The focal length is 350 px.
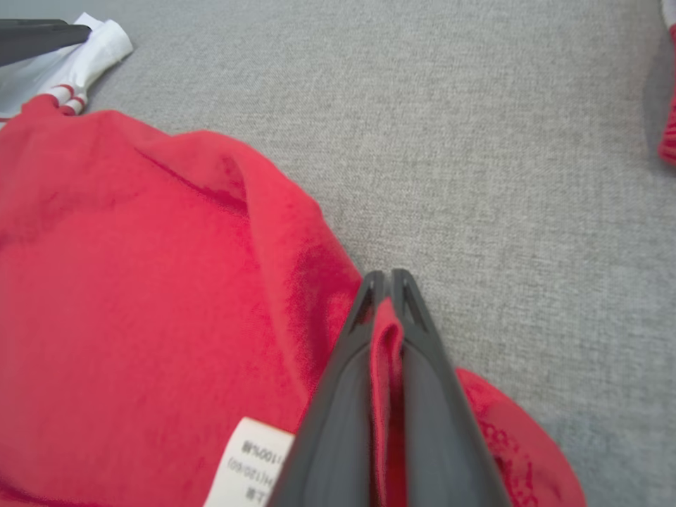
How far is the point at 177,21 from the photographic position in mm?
217

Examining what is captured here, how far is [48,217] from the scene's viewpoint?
0.147 metres

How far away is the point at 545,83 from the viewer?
0.374ft

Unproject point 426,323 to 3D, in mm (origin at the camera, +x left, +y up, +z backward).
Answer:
(-20, -16, -77)

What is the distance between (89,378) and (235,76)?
138 mm

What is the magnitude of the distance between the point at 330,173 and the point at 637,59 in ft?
0.381

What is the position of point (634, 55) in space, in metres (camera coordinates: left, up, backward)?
(-0.105, 0.071, -0.109)

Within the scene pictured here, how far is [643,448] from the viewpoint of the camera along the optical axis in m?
0.068

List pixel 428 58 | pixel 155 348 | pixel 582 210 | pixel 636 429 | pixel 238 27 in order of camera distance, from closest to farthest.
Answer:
pixel 636 429
pixel 582 210
pixel 155 348
pixel 428 58
pixel 238 27

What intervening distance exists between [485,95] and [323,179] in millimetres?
66

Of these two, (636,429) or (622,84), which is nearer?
(636,429)

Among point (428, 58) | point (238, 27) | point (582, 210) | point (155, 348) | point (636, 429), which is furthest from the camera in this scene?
point (238, 27)

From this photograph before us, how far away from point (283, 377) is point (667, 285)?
0.340 feet

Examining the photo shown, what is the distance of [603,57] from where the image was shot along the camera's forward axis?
112 mm

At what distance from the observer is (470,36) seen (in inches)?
5.35

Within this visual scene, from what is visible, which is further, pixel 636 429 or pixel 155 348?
pixel 155 348

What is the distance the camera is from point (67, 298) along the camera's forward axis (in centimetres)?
13.0

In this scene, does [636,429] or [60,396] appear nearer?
[636,429]

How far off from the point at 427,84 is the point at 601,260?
8.9 centimetres

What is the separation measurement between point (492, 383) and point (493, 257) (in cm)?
3.4

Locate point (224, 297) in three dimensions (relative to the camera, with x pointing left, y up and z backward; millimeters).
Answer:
(35, -14, -114)

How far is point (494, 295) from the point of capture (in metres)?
0.091

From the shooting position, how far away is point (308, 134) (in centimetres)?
13.6
